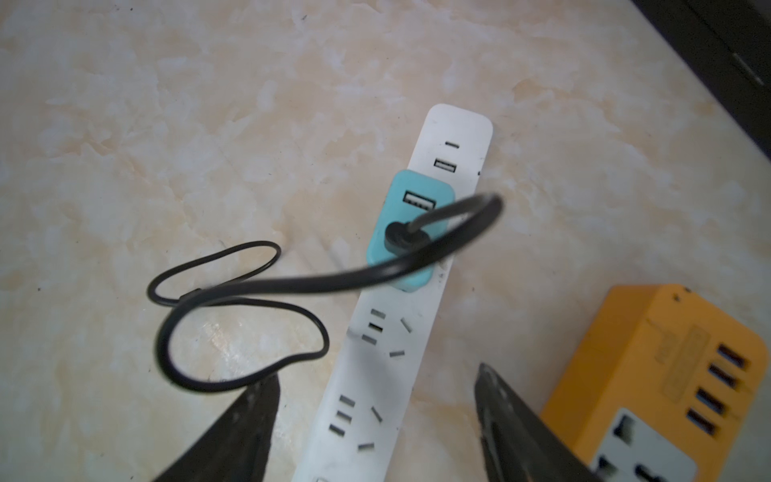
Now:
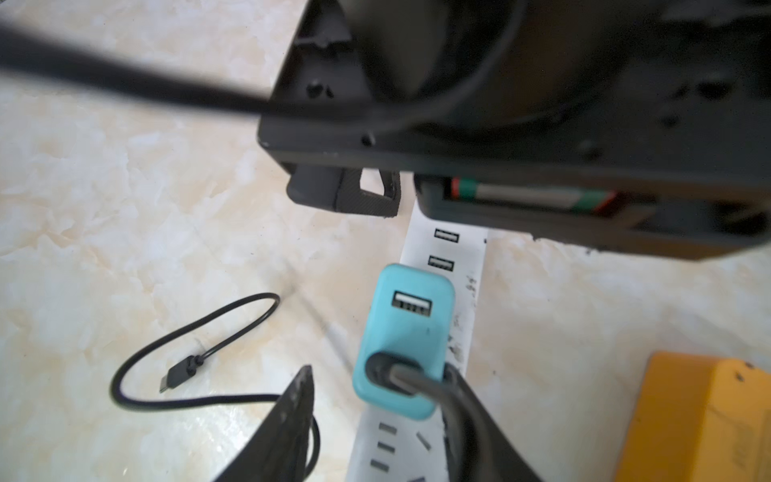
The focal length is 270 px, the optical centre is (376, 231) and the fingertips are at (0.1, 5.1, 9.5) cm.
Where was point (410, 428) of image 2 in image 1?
[397, 314]
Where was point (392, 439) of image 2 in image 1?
[381, 321]
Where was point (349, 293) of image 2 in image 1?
[353, 215]
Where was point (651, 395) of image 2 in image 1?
[603, 316]
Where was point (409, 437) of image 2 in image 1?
[395, 321]
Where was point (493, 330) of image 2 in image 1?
[477, 255]
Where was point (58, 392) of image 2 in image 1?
[106, 272]
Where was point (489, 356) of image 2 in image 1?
[470, 276]
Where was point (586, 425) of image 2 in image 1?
[544, 336]
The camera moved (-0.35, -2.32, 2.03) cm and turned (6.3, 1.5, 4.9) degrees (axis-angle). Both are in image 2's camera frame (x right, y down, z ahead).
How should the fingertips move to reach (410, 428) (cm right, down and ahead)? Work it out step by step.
Same point in image 1: (397, 314)
Lens distortion: small
Corrected for the turn = (397, 314) rotated by (-6.3, -1.5, -4.9) degrees = (399, 346)
Disparity in y = 346 - 428 = -82 px
Pixels from centre = 346 - 231 = 115 px
Depth = (focal length × move down - pixels from centre × move ahead) / disparity = (270 × (-2.32) - 115 × 2.03) / (-82) = (-626.4 - 233.45) / (-82) = -859.85 / (-82) = 10.5 cm
Right of the camera ≈ 1.4 cm
Down from the camera ≈ 7.2 cm
Offset = (right, down, depth) - fingertips = (1.4, 7.2, 10.5) - (0.1, 5.1, 9.5) = (1.3, 2.1, 1.0) cm
If I closed now, would that point be between the fingertips? no
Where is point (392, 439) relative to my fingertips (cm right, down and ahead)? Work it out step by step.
Same point in image 1: (381, 321)
Lens distortion: small
Corrected for the turn = (381, 321) rotated by (-6.3, -1.5, -4.9) degrees = (383, 355)
Disparity in y = 355 - 439 = -84 px
Pixels from centre = 355 - 231 = 124 px
Depth = (focal length × move down - pixels from centre × move ahead) / disparity = (270 × (-2.32) - 124 × 2.03) / (-84) = (-626.4 - 251.72) / (-84) = -878.12 / (-84) = 10.5 cm
Right of the camera ≈ 0.6 cm
Down from the camera ≈ 7.6 cm
Offset = (right, down, depth) - fingertips = (0.6, 7.6, 10.5) - (0.1, 5.1, 9.5) = (0.5, 2.5, 1.0) cm
If I closed now, would that point be between the fingertips? no
